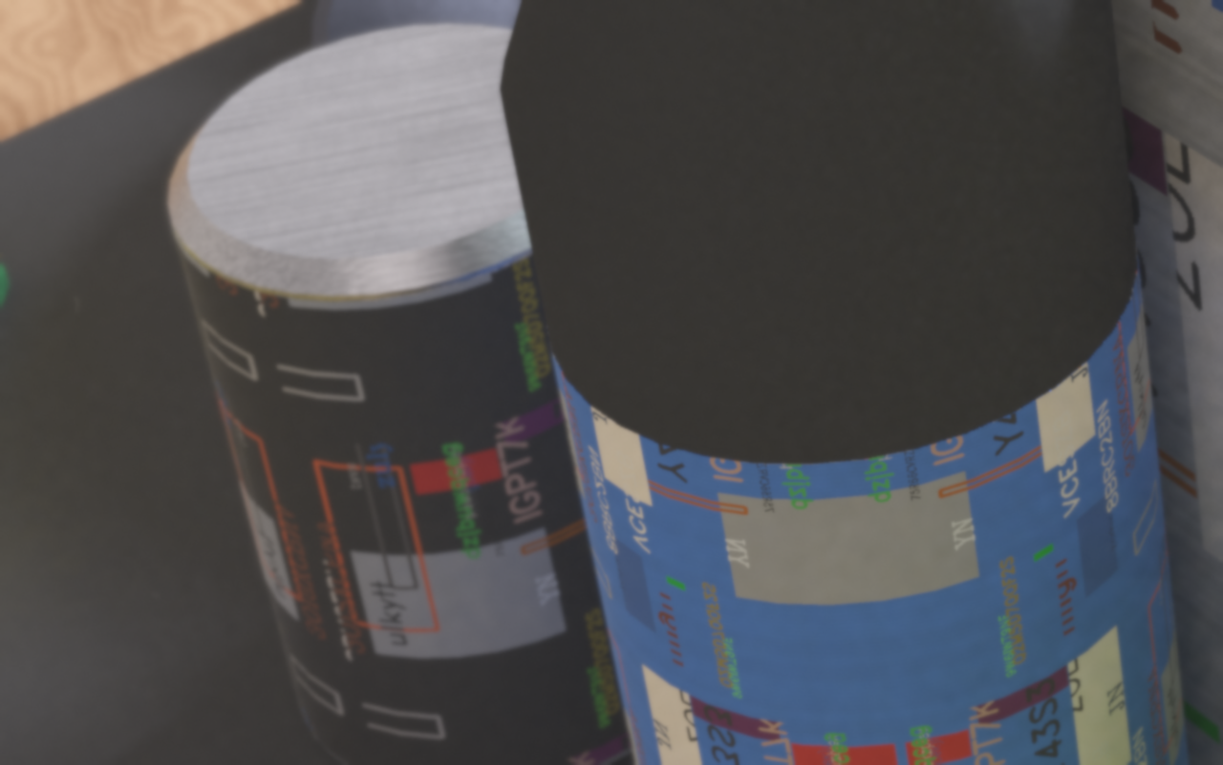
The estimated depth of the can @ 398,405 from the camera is 63.9 cm.
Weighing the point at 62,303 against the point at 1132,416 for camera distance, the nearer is the point at 1132,416.
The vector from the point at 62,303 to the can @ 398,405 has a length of 20.8 cm.
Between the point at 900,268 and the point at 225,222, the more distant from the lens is the point at 225,222.
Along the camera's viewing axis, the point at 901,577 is 51.4 cm out.
